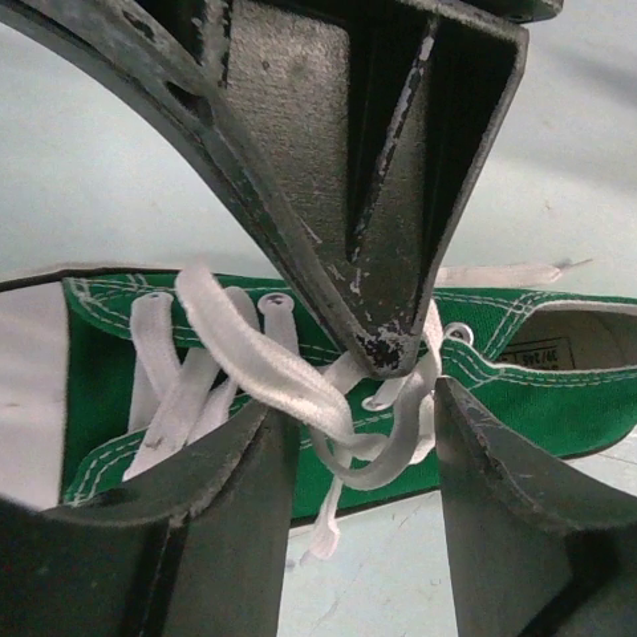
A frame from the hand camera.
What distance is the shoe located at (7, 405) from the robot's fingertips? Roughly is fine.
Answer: approximately 0.10 metres
